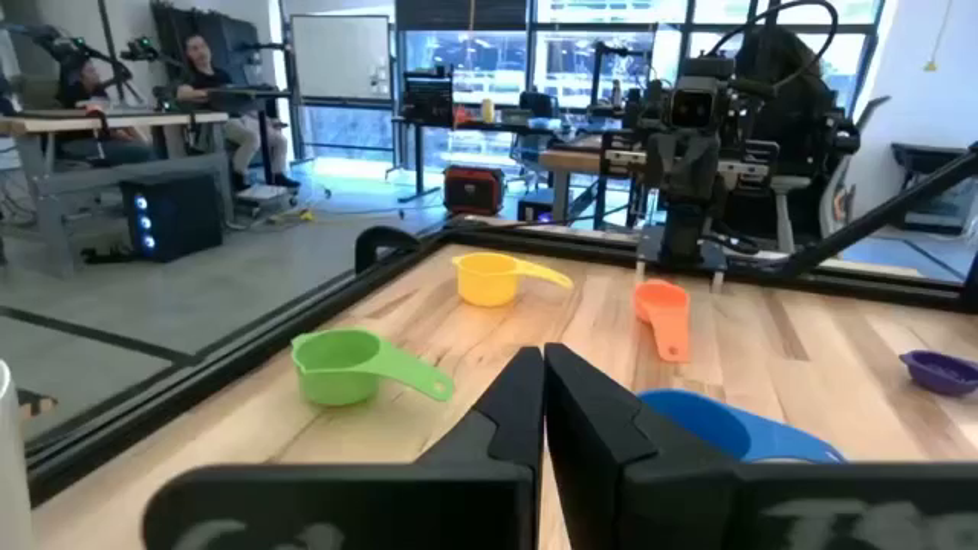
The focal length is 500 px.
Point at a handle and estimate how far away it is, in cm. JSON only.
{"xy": [395, 365], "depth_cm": 39.3}
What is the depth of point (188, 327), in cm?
244.2
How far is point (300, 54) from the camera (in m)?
5.113
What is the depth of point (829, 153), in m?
1.748
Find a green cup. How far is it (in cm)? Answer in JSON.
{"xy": [341, 376], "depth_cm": 38.4}
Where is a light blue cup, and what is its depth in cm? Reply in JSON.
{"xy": [749, 436], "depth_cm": 30.2}
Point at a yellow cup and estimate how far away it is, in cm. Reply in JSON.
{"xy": [491, 269], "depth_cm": 62.6}
